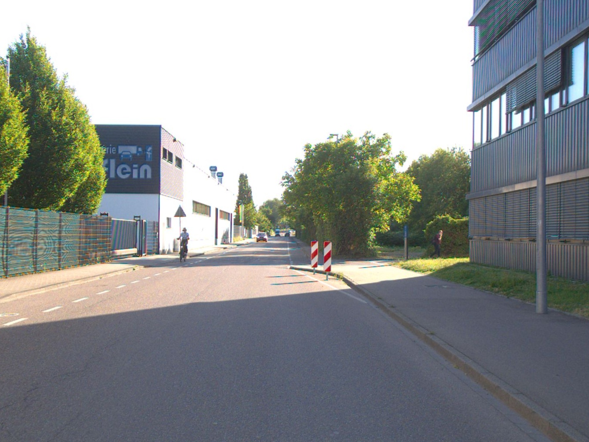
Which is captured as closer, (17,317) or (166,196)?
(17,317)

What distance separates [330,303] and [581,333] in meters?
6.61

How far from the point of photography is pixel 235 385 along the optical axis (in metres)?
7.16

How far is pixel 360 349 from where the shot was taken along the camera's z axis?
965 centimetres

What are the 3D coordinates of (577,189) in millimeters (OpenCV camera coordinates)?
(7378, -778, 18533)

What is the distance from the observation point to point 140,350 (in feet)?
30.0

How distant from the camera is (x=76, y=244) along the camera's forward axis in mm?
27837

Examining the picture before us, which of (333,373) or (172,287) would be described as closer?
(333,373)

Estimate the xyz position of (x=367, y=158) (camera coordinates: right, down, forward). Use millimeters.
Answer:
(4991, -4108, 48400)

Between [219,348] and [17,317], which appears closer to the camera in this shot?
[219,348]

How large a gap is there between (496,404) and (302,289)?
1341 cm

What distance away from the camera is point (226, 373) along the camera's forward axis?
309 inches

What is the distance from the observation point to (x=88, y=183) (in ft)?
98.4

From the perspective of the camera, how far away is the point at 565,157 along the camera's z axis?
19.6 m

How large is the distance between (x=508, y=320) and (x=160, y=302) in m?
7.34

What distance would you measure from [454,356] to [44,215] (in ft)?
61.3

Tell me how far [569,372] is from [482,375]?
3.14 ft

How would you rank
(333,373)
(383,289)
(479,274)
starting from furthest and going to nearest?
(479,274), (383,289), (333,373)

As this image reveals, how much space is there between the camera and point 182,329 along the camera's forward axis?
11.0 metres

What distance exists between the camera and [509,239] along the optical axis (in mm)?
23924

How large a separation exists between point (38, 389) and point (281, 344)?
3946 millimetres

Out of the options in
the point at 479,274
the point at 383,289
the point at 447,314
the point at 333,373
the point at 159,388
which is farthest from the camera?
the point at 479,274

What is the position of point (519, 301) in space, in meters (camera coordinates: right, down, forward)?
(4.84, 1.66, 15.26)
